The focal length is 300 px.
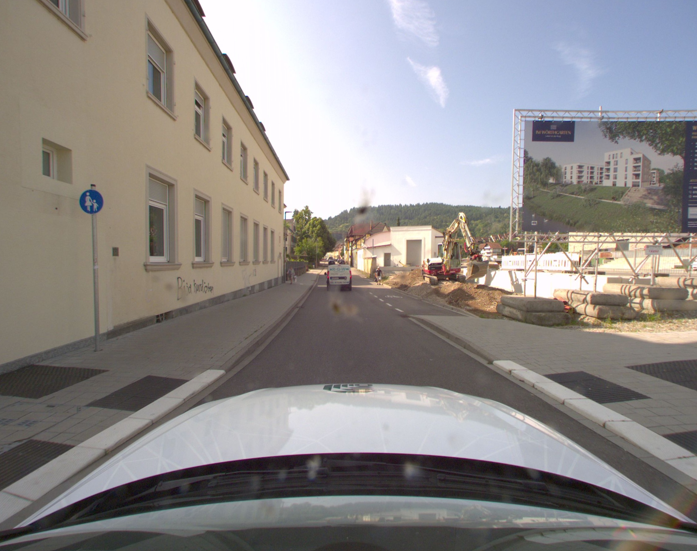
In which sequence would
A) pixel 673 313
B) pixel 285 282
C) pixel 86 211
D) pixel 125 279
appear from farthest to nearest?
pixel 285 282 → pixel 673 313 → pixel 125 279 → pixel 86 211

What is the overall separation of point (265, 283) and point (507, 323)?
1506 cm

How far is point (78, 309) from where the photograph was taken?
520cm

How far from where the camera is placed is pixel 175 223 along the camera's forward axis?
27.4 feet

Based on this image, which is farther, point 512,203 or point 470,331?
point 512,203

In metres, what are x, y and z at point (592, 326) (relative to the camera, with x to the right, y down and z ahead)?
(5.92, 1.21, 7.48)

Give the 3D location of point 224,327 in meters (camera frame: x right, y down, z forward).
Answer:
(-3.04, 1.25, 7.34)

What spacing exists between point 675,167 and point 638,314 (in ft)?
13.8

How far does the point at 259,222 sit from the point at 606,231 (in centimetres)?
1580

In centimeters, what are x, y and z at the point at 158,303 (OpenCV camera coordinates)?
(-485, 69, 762)

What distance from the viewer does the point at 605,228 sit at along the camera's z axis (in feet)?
27.7

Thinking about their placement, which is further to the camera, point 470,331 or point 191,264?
point 191,264

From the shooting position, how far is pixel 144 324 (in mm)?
6974

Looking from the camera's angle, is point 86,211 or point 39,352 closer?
point 39,352

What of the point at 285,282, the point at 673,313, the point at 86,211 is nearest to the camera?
the point at 86,211

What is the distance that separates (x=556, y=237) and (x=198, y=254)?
11.4 metres

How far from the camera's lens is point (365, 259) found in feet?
150

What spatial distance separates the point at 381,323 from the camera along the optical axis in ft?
28.5

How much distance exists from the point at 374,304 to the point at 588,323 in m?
7.53

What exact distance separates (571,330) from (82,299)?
31.5ft

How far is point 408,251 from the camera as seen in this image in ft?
149

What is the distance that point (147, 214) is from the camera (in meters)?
7.09

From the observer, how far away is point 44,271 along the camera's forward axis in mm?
4564
